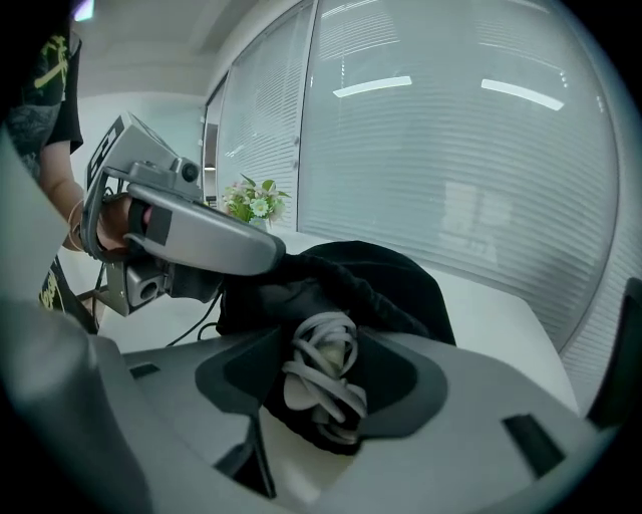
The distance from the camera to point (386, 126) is 13.3 inches.
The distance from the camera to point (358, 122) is 14.9 inches.
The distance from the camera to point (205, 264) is 2.7 inches.
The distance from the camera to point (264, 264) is 3.2 inches.
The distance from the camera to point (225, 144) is 37.7 inches.
